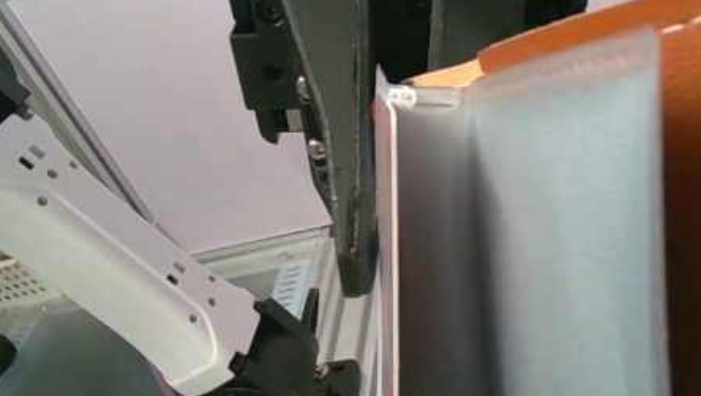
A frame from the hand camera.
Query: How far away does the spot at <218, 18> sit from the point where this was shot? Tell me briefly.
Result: Looks like 659mm.
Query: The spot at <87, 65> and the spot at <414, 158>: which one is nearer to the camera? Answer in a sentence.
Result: The spot at <414, 158> is closest.
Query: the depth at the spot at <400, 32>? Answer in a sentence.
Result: The camera is 178mm from the spot at <400, 32>.
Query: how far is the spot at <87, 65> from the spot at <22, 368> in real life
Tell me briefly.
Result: Close to 358mm.
